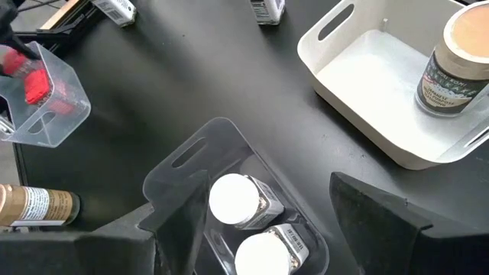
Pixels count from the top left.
> If you numbered the white lid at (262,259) and the white-lidded spice jar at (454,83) from left to right, which would get number 1: the white-lidded spice jar or the white lid?
(A) the white-lidded spice jar
(B) the white lid
B
> Is the statement 'the white-lidded spice jar is to the right of the gripper, as the camera sees it' false or true?
(A) true
(B) false
A
> In a top-to-bottom list of what's in the photo, would the white-lidded spice jar be placed ahead of the white lid?
(A) yes
(B) no
A
